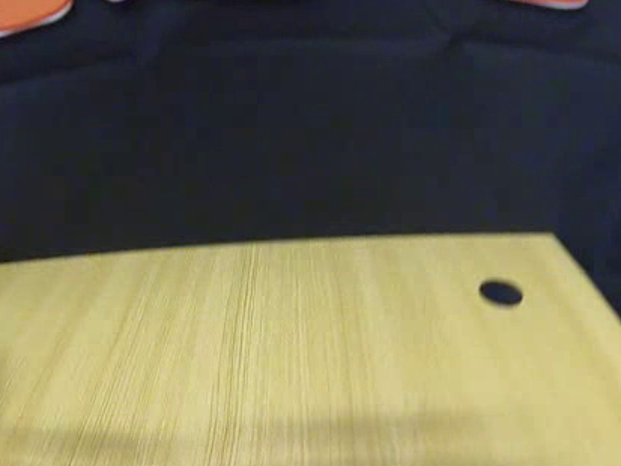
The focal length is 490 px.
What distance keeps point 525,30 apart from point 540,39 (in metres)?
0.020

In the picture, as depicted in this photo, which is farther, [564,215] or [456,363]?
[564,215]

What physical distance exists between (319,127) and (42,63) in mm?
304

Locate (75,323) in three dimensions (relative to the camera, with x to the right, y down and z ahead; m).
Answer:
(-0.250, 0.103, 0.461)

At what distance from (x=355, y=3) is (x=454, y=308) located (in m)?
0.352

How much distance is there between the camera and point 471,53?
442 millimetres

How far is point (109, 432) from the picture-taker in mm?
330

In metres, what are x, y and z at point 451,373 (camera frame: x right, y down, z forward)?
(0.124, 0.131, 0.383)

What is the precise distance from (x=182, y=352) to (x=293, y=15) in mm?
380

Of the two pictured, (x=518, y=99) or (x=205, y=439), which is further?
(x=518, y=99)

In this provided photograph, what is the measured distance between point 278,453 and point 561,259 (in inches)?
17.27

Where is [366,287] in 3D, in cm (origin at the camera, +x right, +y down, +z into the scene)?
(5.9, 6.4, 50.3)

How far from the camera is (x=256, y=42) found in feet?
1.430

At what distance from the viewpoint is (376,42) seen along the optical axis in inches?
17.26

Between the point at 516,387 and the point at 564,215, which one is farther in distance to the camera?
the point at 564,215

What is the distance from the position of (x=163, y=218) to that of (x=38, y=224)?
170 millimetres

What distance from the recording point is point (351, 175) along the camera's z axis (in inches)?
20.72

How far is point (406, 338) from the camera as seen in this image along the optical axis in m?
0.428

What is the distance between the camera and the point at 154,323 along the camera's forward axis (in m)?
0.459

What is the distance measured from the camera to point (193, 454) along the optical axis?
0.314m

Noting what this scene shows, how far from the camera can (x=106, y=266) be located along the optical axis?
0.559 meters
